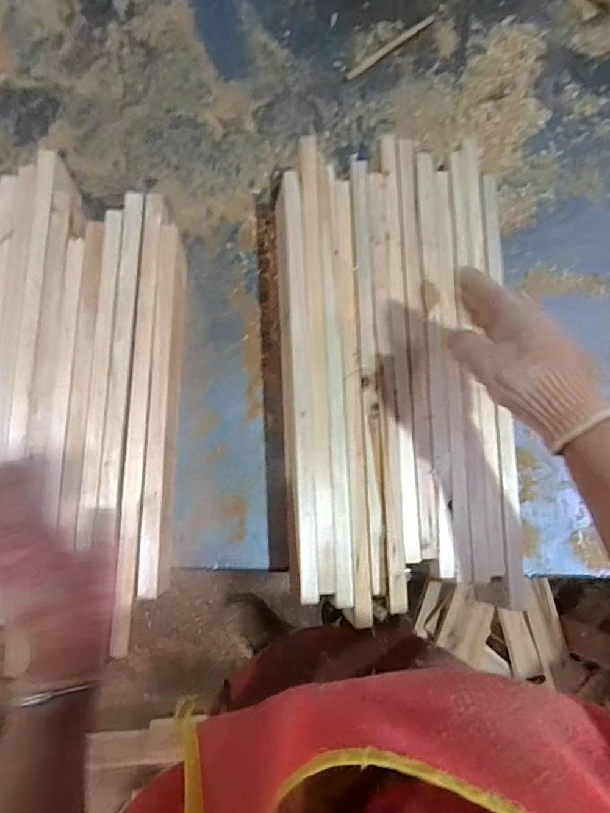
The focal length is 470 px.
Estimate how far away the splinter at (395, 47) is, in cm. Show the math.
Edges: (345, 79), (434, 16)
Real size ≈ 15.2 cm
Size in pixels = √((434 − 345)² + (79 − 16)²) = 109 px
Depth = focal length × real size ÷ size in pixels = 470 × 15.2 ÷ 109 = 65.5 cm
